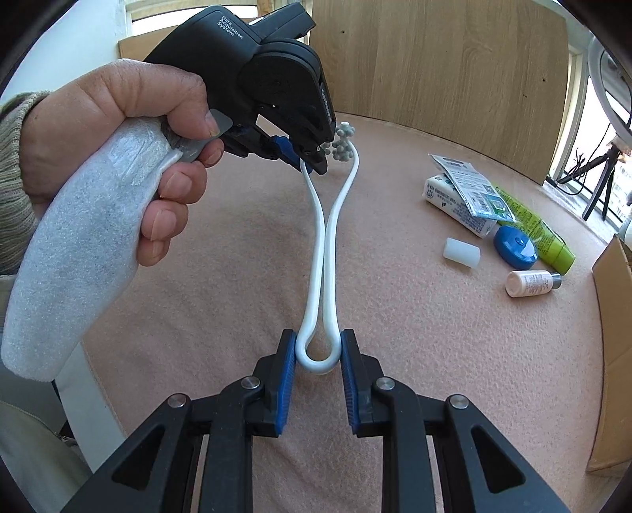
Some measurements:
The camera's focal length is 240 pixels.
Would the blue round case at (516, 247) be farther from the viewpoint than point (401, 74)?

Nope.

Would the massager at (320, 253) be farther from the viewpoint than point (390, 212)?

Nope.

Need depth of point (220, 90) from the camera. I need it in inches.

That's 3.4 in.

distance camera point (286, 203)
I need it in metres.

Depth: 0.224 m.

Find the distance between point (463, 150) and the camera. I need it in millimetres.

Point (463, 150) sits about 336 mm away.

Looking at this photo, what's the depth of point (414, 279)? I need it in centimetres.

I'd say 16.2 cm.

